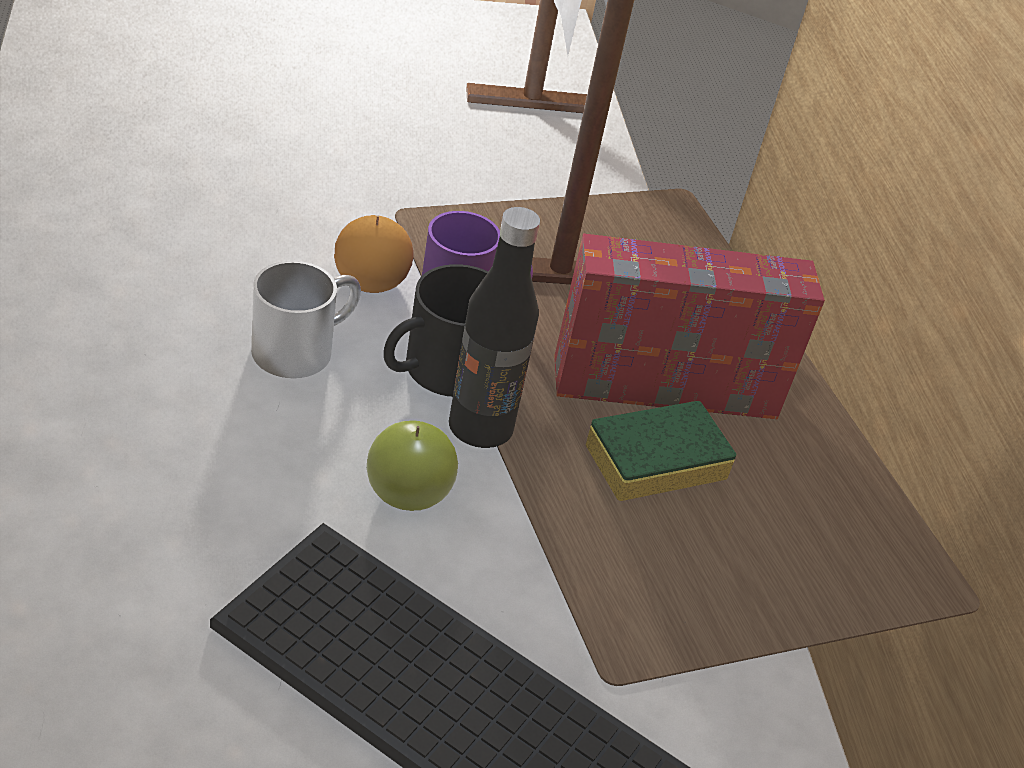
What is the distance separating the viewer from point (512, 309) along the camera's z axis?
3.639ft

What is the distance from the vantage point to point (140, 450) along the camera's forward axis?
1.15 meters

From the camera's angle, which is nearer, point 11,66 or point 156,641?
point 156,641

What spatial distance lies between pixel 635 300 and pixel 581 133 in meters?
0.19

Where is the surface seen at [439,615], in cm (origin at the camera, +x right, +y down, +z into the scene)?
(-5.6, 17.9, 104.6)

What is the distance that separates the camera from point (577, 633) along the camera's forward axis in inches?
42.34

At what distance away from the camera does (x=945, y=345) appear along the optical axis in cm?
153.1

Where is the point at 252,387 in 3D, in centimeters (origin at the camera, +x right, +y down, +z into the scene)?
(-23.5, 0.3, 122.3)

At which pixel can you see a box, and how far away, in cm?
(685, 326), 121.6 cm

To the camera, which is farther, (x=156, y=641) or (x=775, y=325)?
(x=775, y=325)

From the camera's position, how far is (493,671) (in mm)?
1016

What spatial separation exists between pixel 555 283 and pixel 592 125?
19.0 cm

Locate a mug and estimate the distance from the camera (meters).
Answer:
[292, 331], 1.202 meters

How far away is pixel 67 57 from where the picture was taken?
1578 millimetres

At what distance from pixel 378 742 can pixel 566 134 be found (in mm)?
877

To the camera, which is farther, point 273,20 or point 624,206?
point 273,20

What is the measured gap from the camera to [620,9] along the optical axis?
1196mm

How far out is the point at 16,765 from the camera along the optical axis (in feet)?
3.02

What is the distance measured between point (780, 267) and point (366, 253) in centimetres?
39.0
